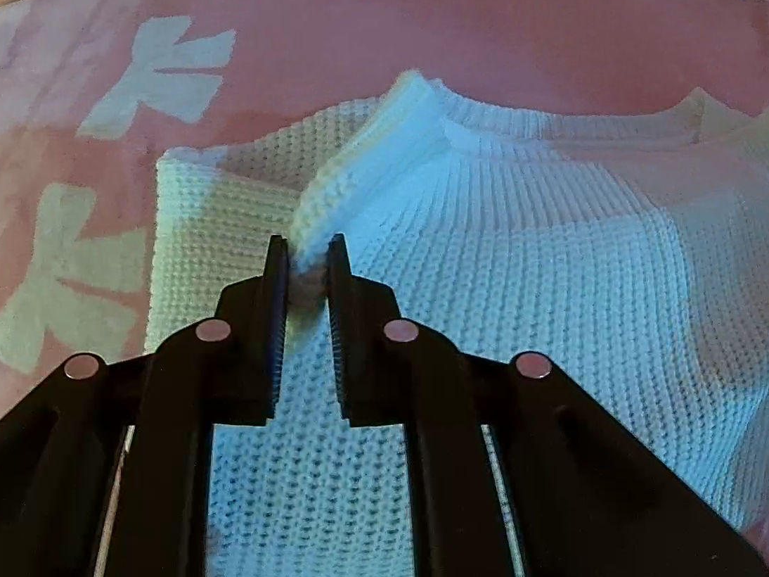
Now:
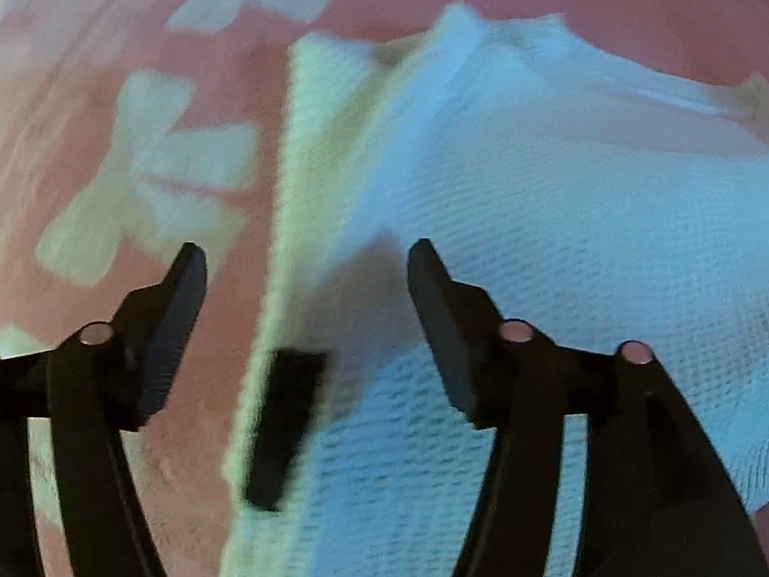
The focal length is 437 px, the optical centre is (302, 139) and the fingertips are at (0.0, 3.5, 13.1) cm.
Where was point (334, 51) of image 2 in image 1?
[188, 165]
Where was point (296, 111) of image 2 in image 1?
[160, 224]
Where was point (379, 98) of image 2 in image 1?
[224, 208]
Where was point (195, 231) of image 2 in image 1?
[99, 328]
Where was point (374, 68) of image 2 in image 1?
[221, 179]
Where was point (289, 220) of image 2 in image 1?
[154, 323]
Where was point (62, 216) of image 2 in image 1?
[3, 313]
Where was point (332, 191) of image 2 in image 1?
[185, 297]
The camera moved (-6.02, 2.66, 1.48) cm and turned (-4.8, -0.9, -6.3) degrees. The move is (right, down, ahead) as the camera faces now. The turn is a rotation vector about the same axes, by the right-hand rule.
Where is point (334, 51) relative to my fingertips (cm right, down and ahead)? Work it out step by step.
Match in image 1: (188, 165)
Lens distortion: small
Without the rotation = (188, 165) rotated by (4.8, 0.9, 6.3) degrees = (195, 116)
Parallax in x = 195 - 334 = -139 px
Pixels from centre = 195 - 302 = -107 px
Depth = (focal length * move right - pixels from centre * move ahead) / parallax = (437 * (-6.02) - (-107) * 1.48) / (-139) = (-2630.74 - (-158.36)) / (-139) = -2472.38 / (-139) = 17.8 cm
Right of the camera = (x - centre x) * depth / focal length = (334 - 302) * 17.8 / 437 = 1.3 cm
Down from the camera = (y - centre y) * depth / focal length = (51 - 139) * 17.8 / 437 = -3.6 cm
From the fingertips = (right, down, depth) - fingertips = (1.3, -3.6, 17.8) - (0.0, 3.5, 13.1) = (1.3, -7.1, 4.7) cm
Between the fingers? no
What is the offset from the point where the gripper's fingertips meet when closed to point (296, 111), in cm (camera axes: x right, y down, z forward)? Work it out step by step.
Match in image 1: (160, 224)
Lens distortion: small
Without the rotation = (160, 224) rotated by (4.8, 0.9, 6.3) degrees = (163, 171)
Parallax in x = 163 - 296 = -133 px
Pixels from centre = 163 - 302 = -139 px
Depth = (focal length * move right - pixels from centre * move ahead) / parallax = (437 * (-6.02) - (-139) * 1.48) / (-133) = (-2630.74 - (-205.72)) / (-133) = -2425.02 / (-133) = 18.2 cm
Right of the camera = (x - centre x) * depth / focal length = (296 - 302) * 18.2 / 437 = -0.2 cm
Down from the camera = (y - centre y) * depth / focal length = (111 - 139) * 18.2 / 437 = -1.2 cm
From the fingertips = (right, down, depth) - fingertips = (-0.2, -1.2, 18.2) - (0.0, 3.5, 13.1) = (-0.2, -4.7, 5.1) cm
Between the fingers? no
